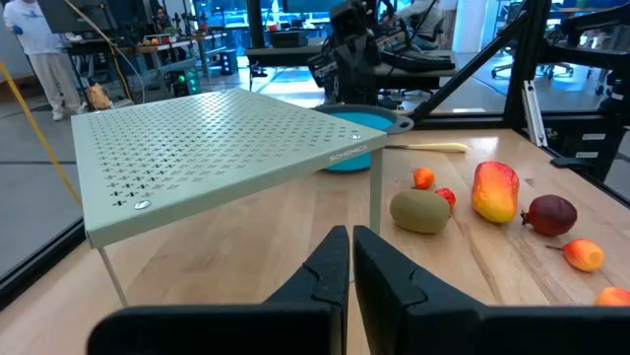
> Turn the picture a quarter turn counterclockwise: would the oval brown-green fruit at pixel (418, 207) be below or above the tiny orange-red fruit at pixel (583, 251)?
Below
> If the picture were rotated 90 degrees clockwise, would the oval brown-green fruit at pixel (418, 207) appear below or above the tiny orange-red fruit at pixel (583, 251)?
Above
